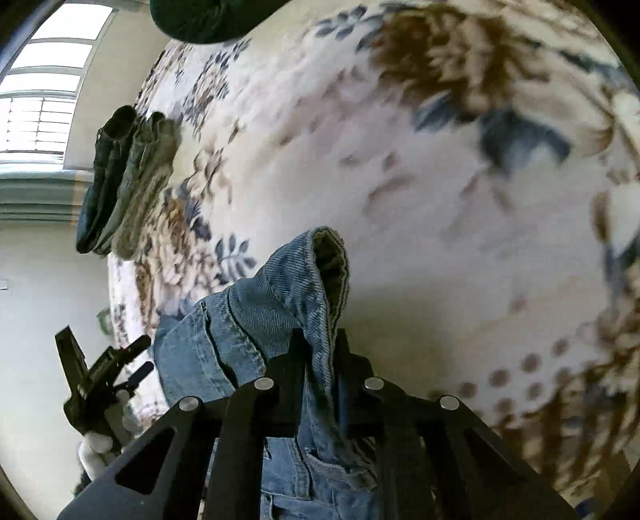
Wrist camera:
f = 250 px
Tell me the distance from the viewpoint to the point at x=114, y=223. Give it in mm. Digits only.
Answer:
479
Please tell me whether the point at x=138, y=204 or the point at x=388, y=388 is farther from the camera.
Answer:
point at x=138, y=204
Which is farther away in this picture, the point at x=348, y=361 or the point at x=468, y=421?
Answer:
point at x=348, y=361
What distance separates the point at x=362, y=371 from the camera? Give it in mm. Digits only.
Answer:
80
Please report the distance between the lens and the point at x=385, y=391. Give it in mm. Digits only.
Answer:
68
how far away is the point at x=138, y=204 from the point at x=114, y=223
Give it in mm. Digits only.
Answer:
96
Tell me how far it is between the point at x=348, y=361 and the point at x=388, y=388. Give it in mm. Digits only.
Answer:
20
